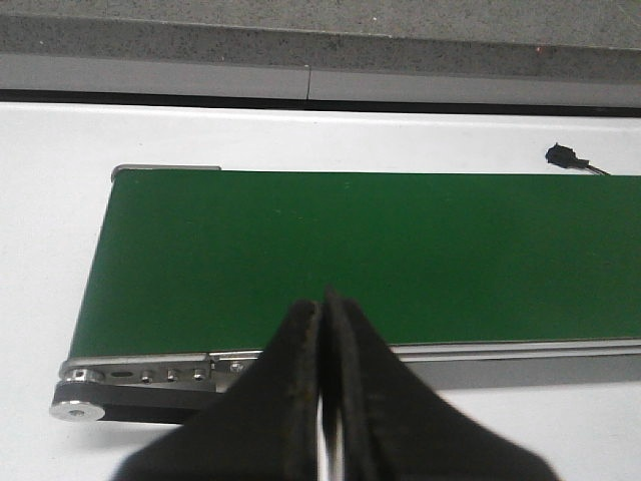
Camera distance of the surface at (x=115, y=136)?
492 mm.
Of the surface at (x=625, y=416) and the surface at (x=50, y=85), which sits deeper in the scene?
The surface at (x=50, y=85).
I need to know: is the surface at (x=63, y=385) nearer the camera than the surface at (x=573, y=400) is? (yes/no)
Yes.
the surface at (x=614, y=338) further than 800 mm from cam
(yes/no)
No.
200 mm — is the surface at (x=442, y=142) closer than that to the camera? (yes/no)
No.
Work out how far the surface at (x=442, y=142) is from the surface at (x=614, y=338).
280 mm.
